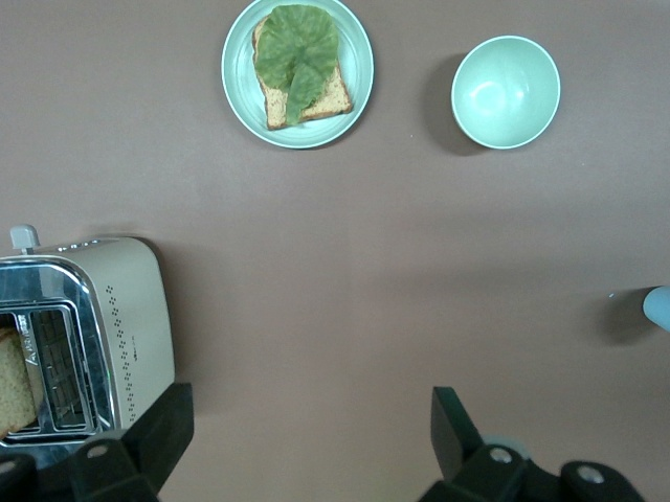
Side to side, the width of the green bowl at [506, 89] is about 13.3cm.
The 3D distance between the green bowl at [506, 89] and the blue cup at [654, 302] comes to 37.1cm.
